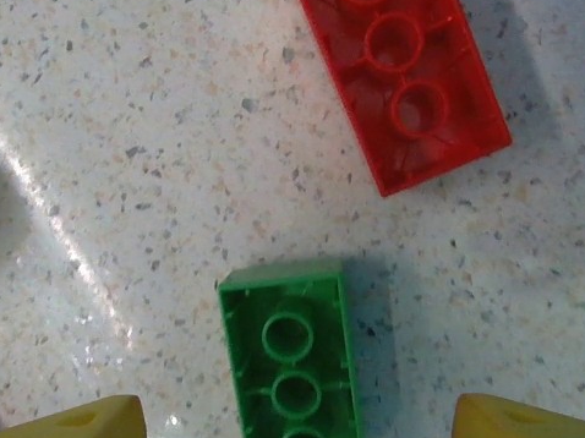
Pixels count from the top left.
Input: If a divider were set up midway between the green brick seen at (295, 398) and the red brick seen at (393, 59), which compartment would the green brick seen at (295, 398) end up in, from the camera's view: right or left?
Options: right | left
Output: left
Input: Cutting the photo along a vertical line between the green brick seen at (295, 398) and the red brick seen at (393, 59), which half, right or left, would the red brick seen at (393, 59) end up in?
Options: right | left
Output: right
